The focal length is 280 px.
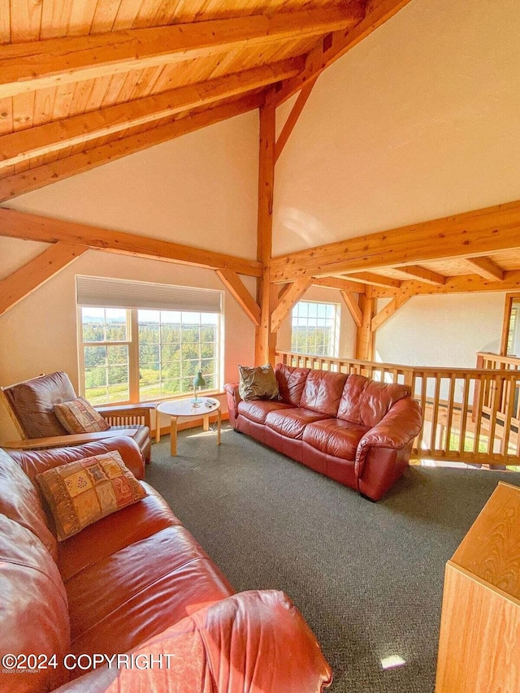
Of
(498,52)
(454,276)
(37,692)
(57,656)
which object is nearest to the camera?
(37,692)

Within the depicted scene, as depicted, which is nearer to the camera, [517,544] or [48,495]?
[517,544]

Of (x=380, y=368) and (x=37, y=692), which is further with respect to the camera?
(x=380, y=368)

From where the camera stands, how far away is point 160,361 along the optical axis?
3.79 metres

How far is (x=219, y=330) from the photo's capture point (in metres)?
4.33

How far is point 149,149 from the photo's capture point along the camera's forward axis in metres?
3.35

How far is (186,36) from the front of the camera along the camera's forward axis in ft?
6.23

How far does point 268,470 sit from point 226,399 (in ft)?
5.22

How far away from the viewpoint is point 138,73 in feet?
7.21

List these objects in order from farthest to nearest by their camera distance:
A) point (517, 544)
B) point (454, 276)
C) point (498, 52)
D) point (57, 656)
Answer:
1. point (454, 276)
2. point (498, 52)
3. point (517, 544)
4. point (57, 656)

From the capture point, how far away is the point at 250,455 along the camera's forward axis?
323 centimetres

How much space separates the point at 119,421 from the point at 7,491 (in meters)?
1.82

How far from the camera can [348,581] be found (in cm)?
166

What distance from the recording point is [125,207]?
128 inches

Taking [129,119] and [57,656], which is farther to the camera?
[129,119]

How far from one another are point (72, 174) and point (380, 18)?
365cm

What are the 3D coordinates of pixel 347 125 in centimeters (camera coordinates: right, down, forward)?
(106, -269, 341)

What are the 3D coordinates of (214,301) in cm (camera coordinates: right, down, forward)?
(-68, -67, 418)

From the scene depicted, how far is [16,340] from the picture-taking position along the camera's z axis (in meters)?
2.73

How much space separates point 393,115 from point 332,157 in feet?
2.57

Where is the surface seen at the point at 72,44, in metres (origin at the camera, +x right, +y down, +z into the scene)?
(-1.03, -1.67, 1.55)

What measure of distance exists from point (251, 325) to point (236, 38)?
10.5 ft

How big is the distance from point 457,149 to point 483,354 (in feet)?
11.0
